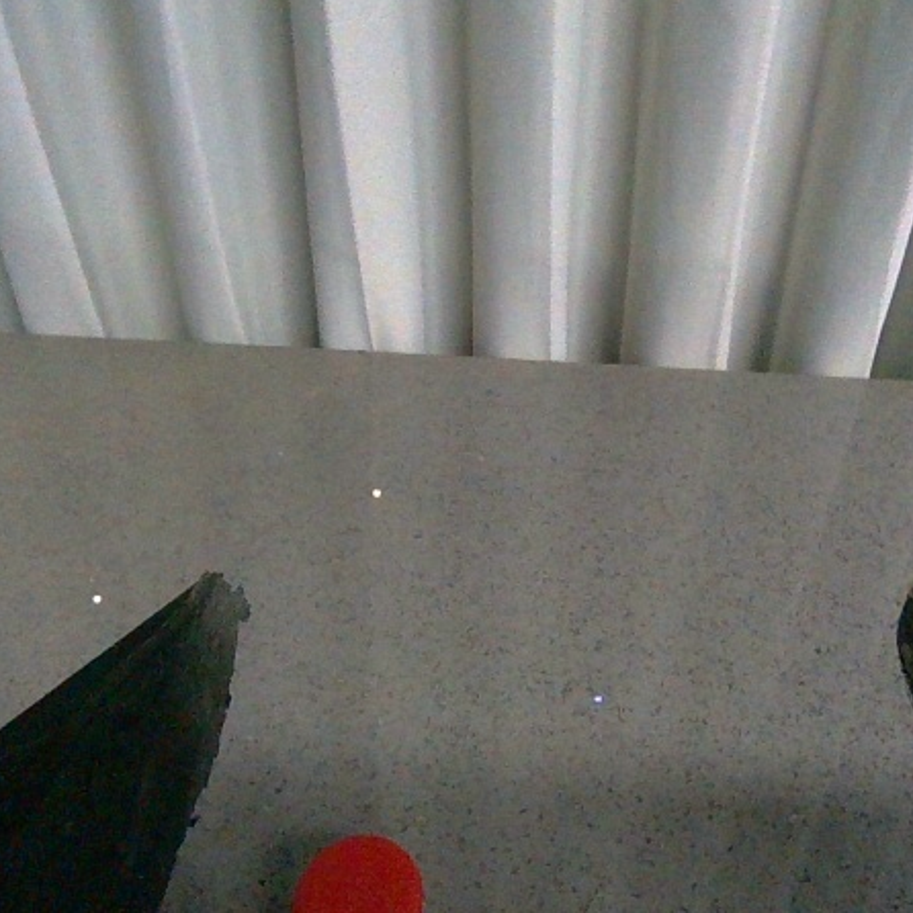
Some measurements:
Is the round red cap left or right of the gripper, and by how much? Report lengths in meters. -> Left: 0.045 m
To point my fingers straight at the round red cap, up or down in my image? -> Down
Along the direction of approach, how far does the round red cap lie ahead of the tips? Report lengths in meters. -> 0.063 m
